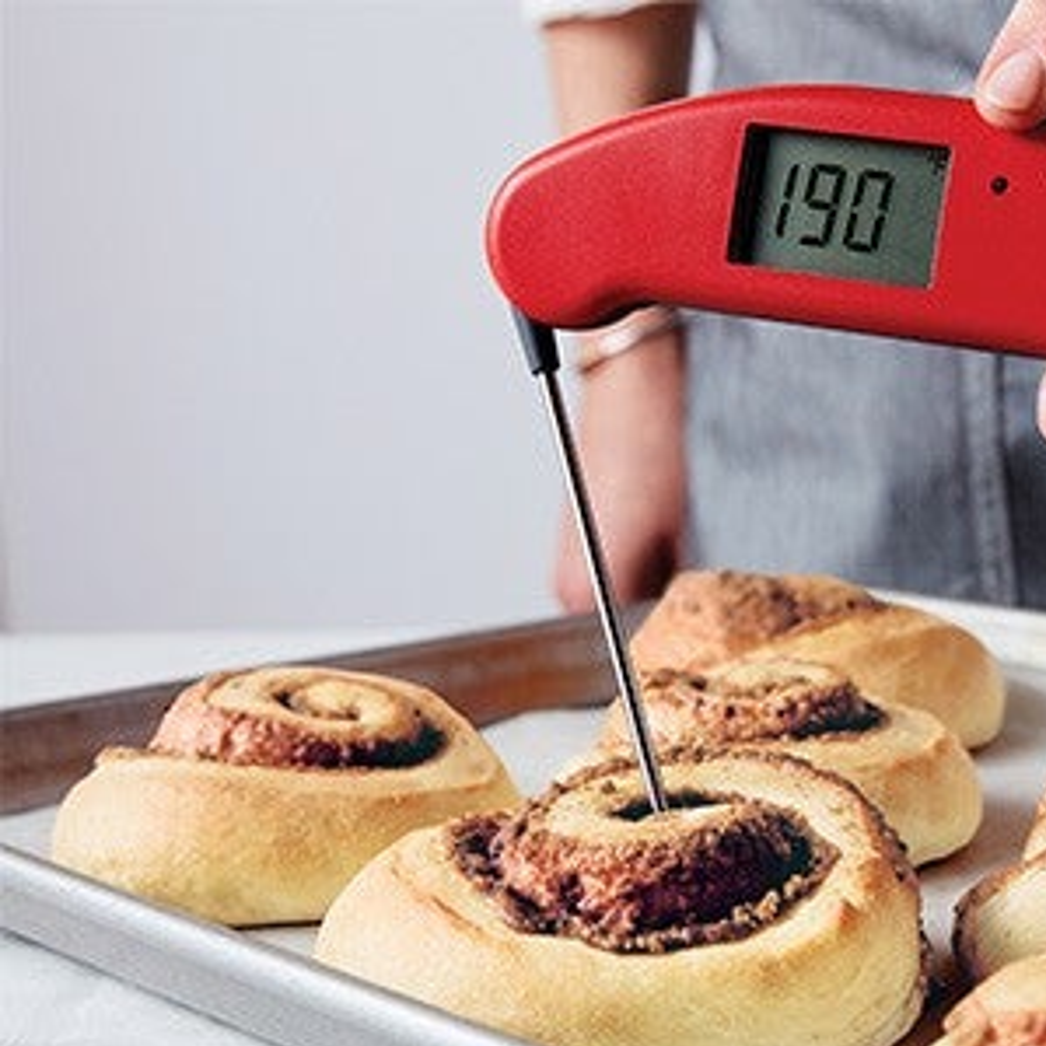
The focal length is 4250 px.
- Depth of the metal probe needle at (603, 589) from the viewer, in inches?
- 32.2 in.
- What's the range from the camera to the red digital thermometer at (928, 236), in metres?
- 0.763 m.
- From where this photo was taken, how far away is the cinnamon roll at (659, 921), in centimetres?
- 76.2 cm.
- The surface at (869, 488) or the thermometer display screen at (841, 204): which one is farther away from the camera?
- The surface at (869, 488).
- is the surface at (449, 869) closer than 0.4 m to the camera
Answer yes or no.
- No.
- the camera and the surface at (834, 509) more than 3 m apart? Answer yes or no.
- No.
